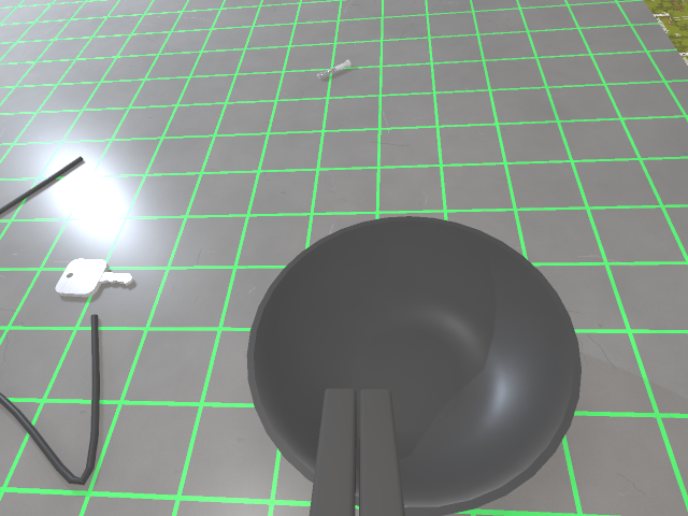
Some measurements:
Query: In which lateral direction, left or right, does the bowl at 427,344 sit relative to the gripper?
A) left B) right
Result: B)
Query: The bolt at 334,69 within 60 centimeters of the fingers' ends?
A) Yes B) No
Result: A)
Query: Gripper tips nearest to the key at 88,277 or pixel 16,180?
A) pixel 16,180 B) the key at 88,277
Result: B)
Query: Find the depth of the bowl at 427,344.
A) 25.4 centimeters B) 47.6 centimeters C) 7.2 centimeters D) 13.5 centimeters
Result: A)
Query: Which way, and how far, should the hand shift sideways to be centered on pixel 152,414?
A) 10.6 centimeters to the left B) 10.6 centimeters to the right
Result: A)
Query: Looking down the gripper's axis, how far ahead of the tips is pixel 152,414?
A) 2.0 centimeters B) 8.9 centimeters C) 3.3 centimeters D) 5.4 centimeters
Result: B)
